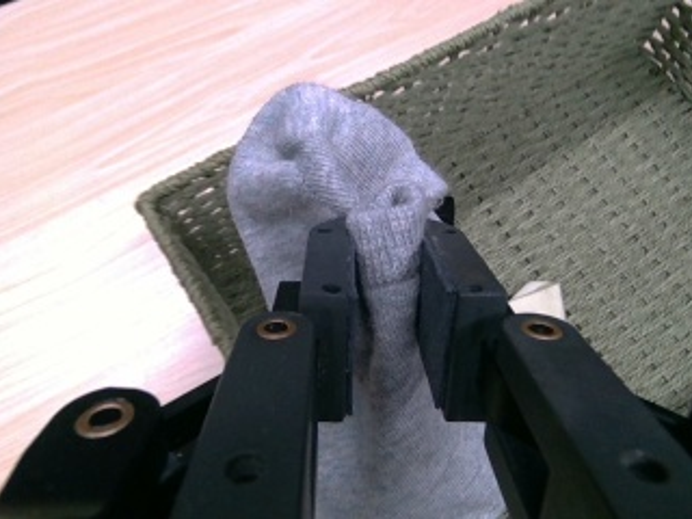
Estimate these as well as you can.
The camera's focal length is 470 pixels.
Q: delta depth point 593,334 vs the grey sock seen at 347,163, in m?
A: about 0.166 m
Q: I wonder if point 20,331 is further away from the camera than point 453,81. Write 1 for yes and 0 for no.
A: 1
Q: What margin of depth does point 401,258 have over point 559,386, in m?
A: about 0.045 m
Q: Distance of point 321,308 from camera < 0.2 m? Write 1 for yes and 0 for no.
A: 1
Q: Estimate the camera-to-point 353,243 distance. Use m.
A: about 0.106 m
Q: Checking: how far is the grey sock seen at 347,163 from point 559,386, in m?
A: about 0.082 m
